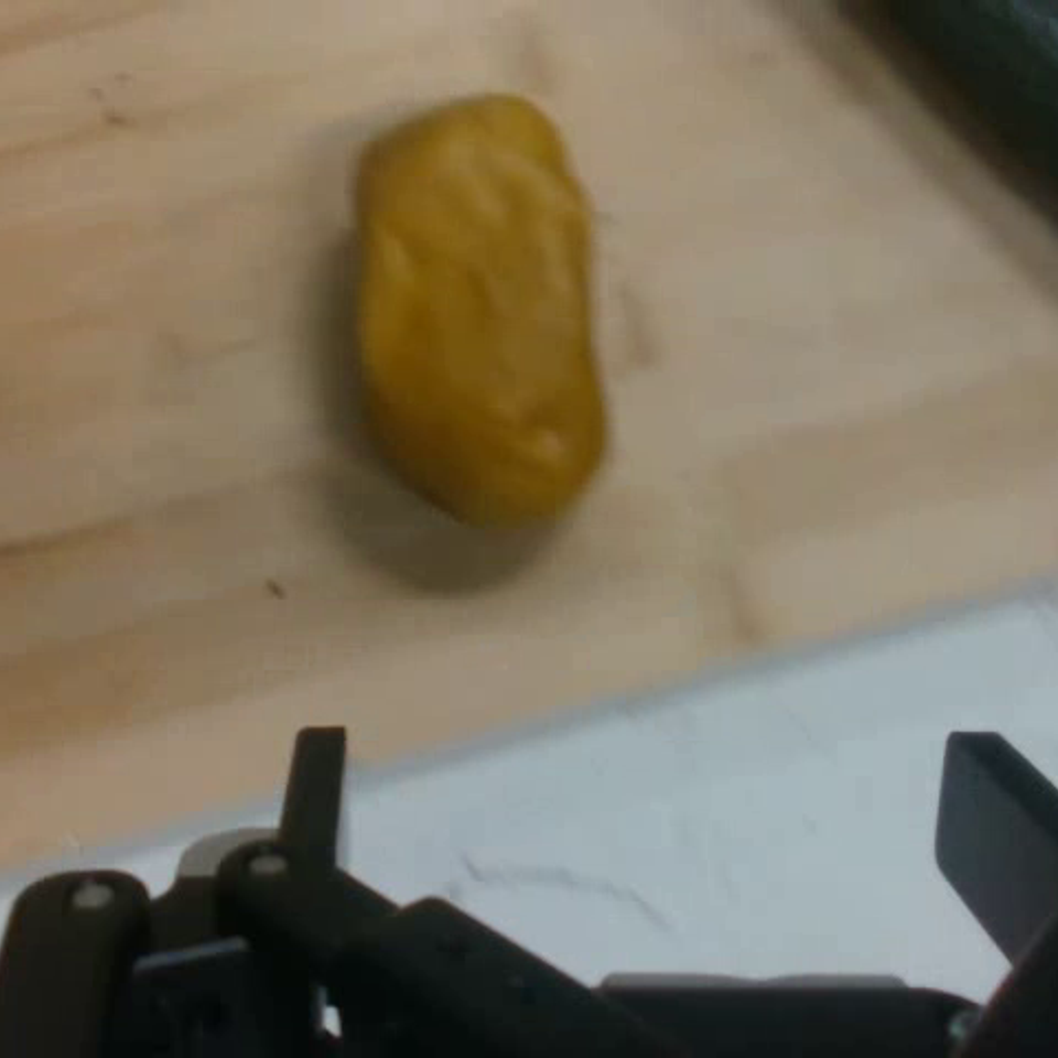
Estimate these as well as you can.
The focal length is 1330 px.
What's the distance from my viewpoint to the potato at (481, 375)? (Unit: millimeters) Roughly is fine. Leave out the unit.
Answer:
277
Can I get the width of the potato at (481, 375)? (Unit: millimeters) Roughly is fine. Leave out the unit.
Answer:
49
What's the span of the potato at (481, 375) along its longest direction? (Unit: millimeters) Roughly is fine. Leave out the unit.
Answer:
94
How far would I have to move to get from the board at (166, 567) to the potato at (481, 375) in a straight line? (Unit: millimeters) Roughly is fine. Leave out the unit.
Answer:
89
